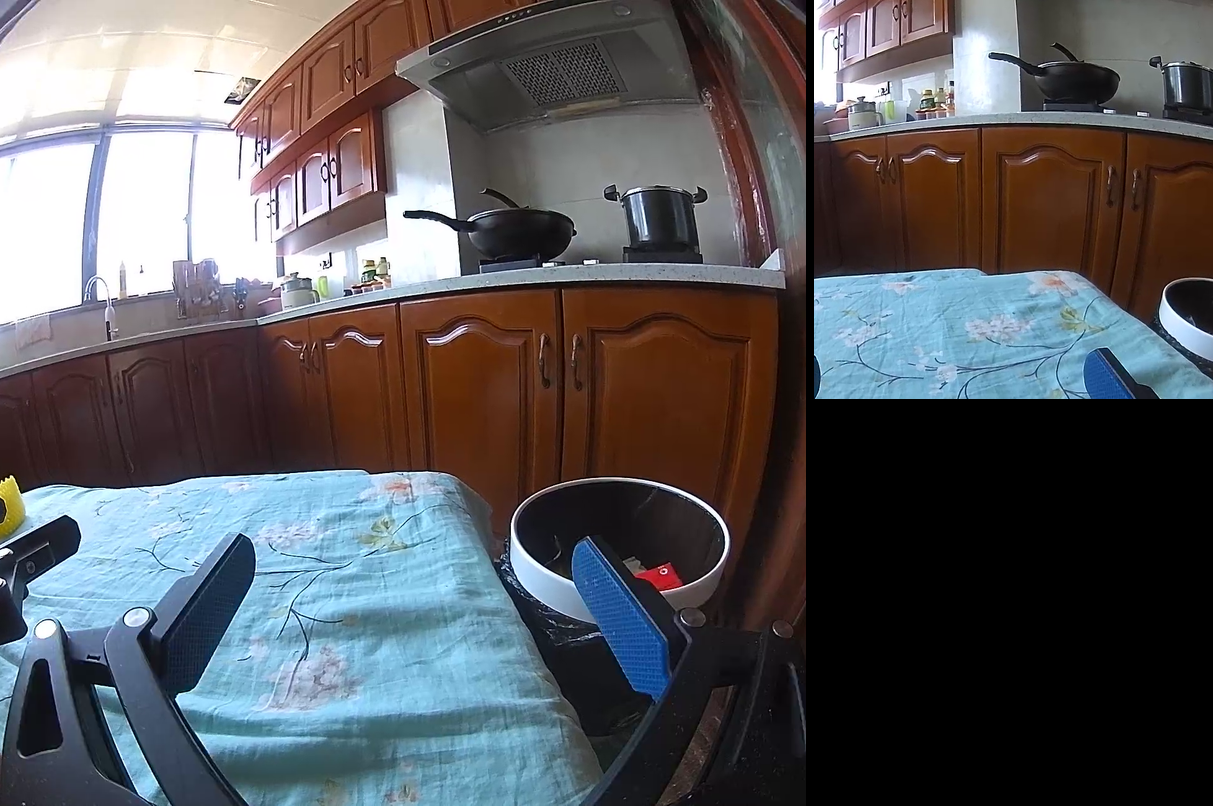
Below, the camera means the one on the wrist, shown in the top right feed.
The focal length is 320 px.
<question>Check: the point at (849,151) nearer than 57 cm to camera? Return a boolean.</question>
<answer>False</answer>
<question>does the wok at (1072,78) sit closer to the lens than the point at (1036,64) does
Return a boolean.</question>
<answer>True</answer>
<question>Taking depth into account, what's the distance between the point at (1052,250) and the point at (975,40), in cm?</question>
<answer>approx 95.1 cm</answer>
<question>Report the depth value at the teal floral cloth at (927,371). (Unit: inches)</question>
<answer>The teal floral cloth at (927,371) sits about 10.2 in away.</answer>
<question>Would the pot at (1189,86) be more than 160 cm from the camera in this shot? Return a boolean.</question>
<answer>False</answer>
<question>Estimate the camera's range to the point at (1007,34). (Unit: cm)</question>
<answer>I'd say 121.8 cm.</answer>
